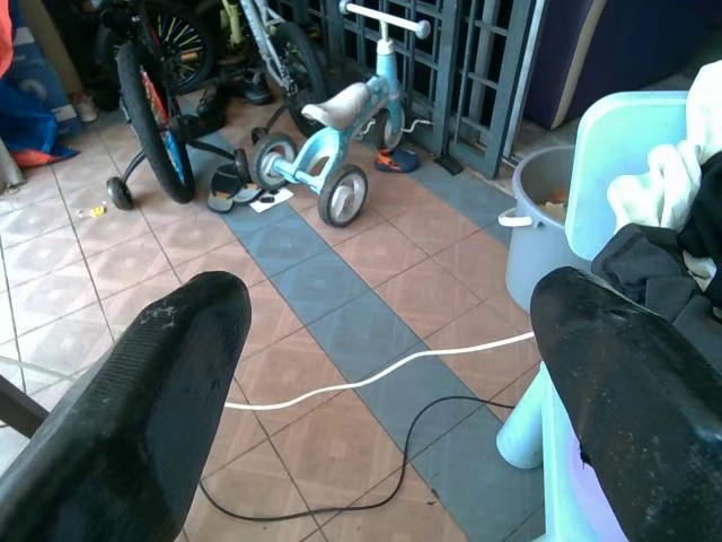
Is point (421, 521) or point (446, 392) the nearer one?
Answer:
point (421, 521)
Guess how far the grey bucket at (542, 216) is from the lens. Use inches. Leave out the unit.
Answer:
33.3
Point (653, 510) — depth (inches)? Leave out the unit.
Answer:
2.5
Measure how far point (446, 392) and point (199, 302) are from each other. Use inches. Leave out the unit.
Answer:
35.7
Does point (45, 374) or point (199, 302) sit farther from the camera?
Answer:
point (45, 374)
